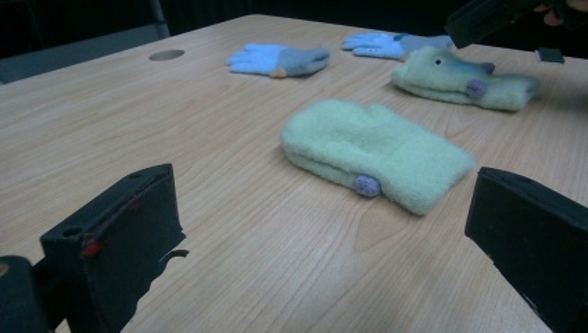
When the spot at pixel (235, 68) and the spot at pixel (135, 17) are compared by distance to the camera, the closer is the spot at pixel (235, 68).
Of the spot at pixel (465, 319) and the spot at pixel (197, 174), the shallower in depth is the spot at pixel (465, 319).
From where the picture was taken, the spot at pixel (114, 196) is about 0.07 m away.
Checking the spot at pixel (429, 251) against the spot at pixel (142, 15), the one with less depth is the spot at pixel (429, 251).
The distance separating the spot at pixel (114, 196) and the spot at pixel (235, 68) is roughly 0.31 m.
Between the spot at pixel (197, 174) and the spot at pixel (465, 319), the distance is 0.17 m.
